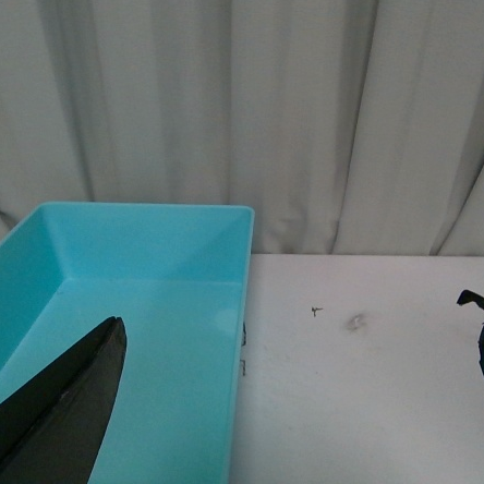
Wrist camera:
> What's the image-vertical offset of the plain turquoise box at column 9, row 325 from the gripper's line in the wrist camera? Measure in centimetres. Digits only. Use signs: + is up.
-22.4
> How far must the end effector move forward until its tips are level with the plain turquoise box? Measure in centimetres. Digits only.
24.2
> is the plain turquoise box left of the jaws
Yes.
